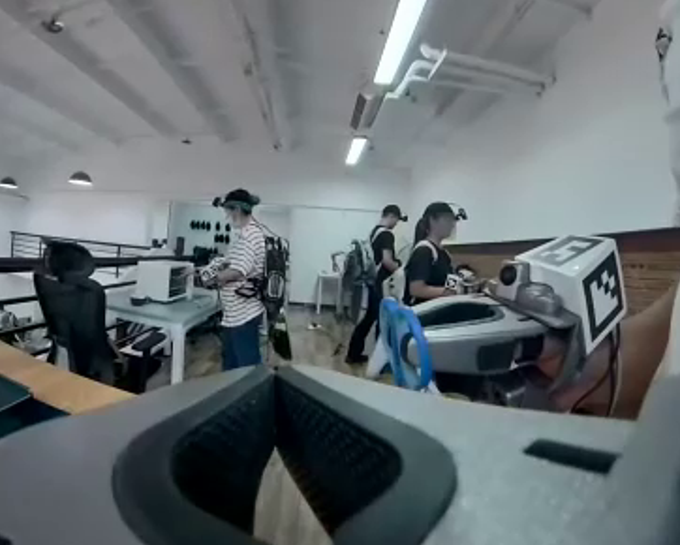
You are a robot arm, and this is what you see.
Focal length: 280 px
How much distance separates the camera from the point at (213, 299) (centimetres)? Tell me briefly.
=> The z-distance from the camera to the point at (213, 299) is 203.0 centimetres.
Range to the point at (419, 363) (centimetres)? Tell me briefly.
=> In this image, the depth of the point at (419, 363) is roughly 18.7 centimetres.
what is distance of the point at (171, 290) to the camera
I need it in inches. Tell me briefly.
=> The point at (171, 290) has a depth from the camera of 66.5 inches.
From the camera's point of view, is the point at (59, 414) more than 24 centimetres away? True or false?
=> True
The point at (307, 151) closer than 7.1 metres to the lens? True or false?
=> True
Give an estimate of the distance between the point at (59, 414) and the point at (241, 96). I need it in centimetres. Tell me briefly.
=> The Euclidean distance from the point at (59, 414) to the point at (241, 96) measures 469.4 centimetres.
